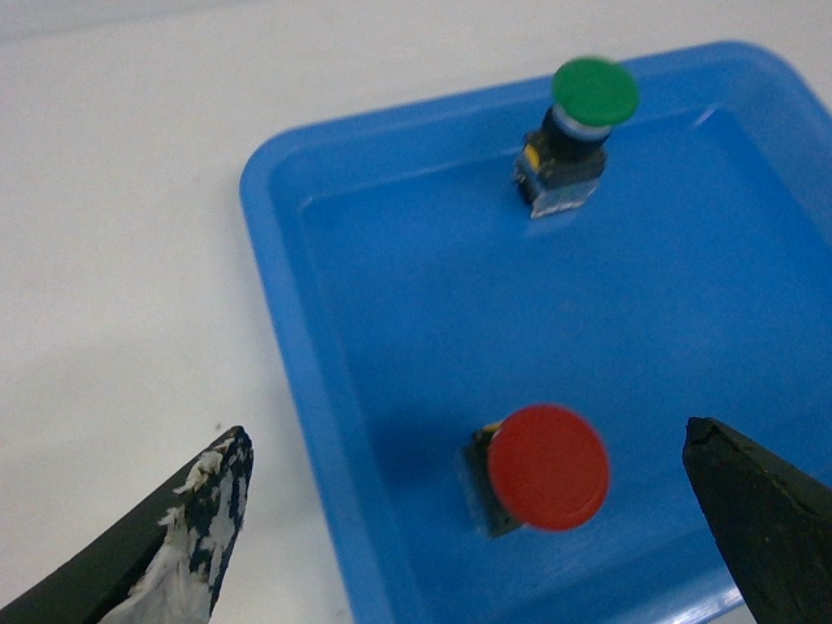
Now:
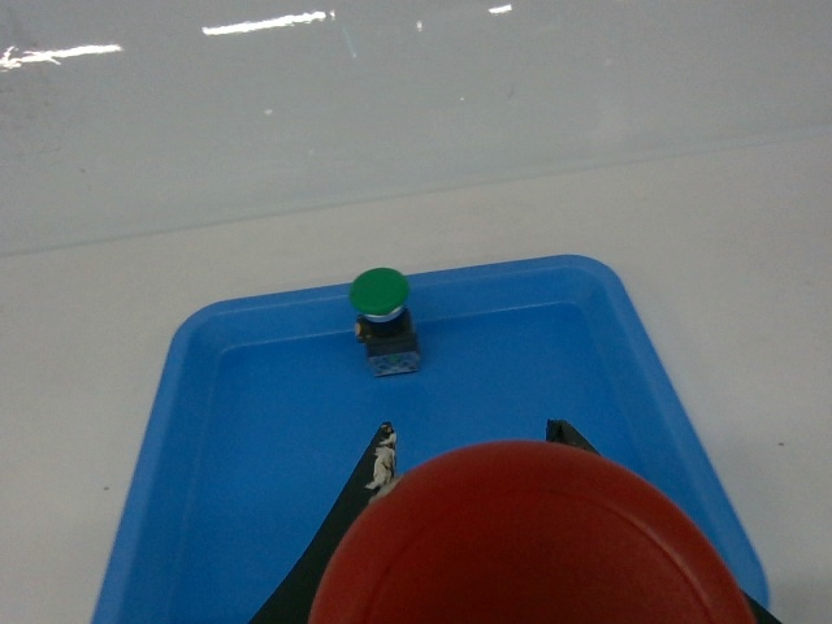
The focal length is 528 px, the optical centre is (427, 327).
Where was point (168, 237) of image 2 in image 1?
[103, 31]
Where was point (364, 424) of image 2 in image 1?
[546, 280]
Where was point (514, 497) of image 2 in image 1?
on the gripper
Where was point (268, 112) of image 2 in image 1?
out of view
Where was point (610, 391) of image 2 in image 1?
[794, 209]
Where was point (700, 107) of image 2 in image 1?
out of view
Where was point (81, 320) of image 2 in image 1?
[22, 176]
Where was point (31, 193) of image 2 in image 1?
out of view
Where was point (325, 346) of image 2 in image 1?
[448, 183]
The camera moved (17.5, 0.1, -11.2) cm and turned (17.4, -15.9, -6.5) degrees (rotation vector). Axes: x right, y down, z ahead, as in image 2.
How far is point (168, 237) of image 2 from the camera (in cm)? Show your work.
Match in image 1: (103, 31)
Lens distortion: small
With the camera's turn undone = (103, 31) rotated by (-17.4, 15.9, 6.5) degrees = (322, 216)
Parallax in x = 322 - 168 = 154 px
Pixels from centre = 322 - 427 = -105 px
Depth = (focal length · move right - pixels from centre · move ahead) / parallax = (528 · 17.5 - (-105) · (-11.2)) / 154 = (9240 - 1176) / 154 = 8064 / 154 = 52.4 cm
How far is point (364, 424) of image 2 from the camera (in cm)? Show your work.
Match in image 1: (546, 280)
Lens distortion: small
With the camera's turn undone = (546, 280) rotated by (-17.4, 15.9, 6.5) degrees = (717, 472)
Parallax in x = 717 - 364 = 353 px
Pixels from centre = 717 - 427 = 290 px
Depth = (focal length · move right - pixels from centre · move ahead) / parallax = (528 · 17.5 - 290 · (-11.2)) / 353 = (9240 - (-3248)) / 353 = 12488 / 353 = 35.4 cm
